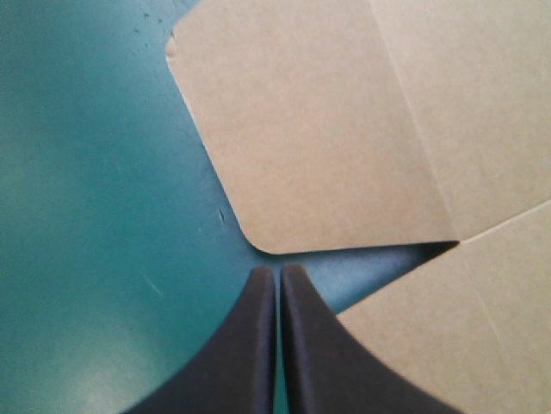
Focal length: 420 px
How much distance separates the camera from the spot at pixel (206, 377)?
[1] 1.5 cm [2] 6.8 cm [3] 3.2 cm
[2]

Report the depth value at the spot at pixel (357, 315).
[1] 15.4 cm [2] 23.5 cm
[2]

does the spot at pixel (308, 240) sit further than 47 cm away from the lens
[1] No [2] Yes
[1]

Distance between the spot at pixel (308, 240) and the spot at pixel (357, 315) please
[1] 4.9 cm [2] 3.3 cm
[1]

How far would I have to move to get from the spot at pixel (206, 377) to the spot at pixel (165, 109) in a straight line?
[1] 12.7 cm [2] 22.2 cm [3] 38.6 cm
[2]

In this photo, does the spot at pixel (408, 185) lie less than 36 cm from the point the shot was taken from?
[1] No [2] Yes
[2]

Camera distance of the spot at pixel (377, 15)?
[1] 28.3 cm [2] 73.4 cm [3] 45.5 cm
[1]

